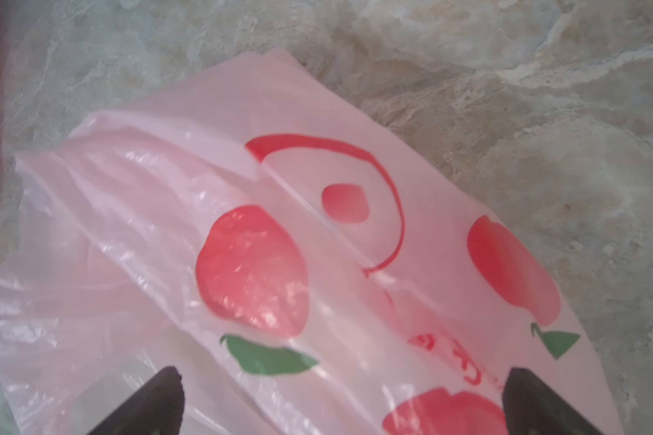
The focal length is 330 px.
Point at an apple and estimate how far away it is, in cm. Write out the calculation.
Location: (249, 268)
Edges: (241, 322), (275, 220)
Size in the image = √((275 - 241)² + (322 - 220)²) = 108 px
Physical size ≈ 4.0 cm
Distance = focal length × physical size / size in the image = 330 × 4.0 / 108 = 12.2 cm
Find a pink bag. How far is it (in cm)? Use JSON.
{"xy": [239, 227], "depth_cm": 13.3}
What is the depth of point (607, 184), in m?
0.19
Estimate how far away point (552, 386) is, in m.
0.13
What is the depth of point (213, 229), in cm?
13.8
